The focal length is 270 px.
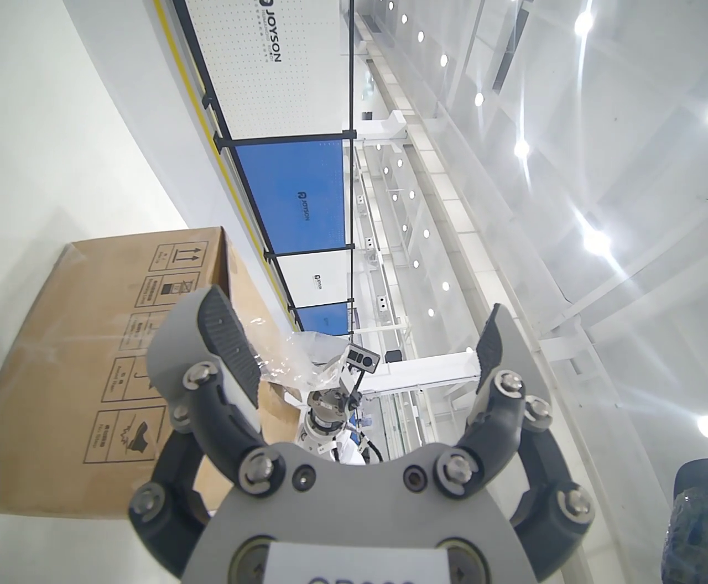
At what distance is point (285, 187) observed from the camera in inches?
105.59

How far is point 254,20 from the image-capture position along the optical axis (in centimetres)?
157.6

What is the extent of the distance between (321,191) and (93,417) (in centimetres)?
287.6

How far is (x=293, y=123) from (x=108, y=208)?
7.519ft

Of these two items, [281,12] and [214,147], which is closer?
[281,12]

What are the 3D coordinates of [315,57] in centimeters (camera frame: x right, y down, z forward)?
(-33.2, -167.3, 180.8)

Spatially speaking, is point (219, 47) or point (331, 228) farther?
point (331, 228)

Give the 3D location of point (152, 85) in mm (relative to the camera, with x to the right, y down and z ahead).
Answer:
(-1137, -1120, 1332)

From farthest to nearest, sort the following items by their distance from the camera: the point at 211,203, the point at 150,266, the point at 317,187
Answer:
the point at 317,187, the point at 211,203, the point at 150,266

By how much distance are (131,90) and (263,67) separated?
0.991m

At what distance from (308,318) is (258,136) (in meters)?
3.500

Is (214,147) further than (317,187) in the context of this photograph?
No

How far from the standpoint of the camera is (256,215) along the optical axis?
9.583 ft

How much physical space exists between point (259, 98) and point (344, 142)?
82.5 centimetres

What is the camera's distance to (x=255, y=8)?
1522 mm

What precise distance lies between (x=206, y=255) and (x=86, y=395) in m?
0.140

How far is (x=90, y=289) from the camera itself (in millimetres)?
225

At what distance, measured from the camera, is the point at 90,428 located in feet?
0.560

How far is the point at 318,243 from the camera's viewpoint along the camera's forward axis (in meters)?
3.472

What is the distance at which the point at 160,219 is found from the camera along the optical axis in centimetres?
41.3

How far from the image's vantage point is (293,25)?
163.0 cm

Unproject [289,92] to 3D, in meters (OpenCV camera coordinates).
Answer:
(-0.552, -1.540, 1.972)

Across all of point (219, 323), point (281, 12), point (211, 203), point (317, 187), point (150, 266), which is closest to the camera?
point (219, 323)
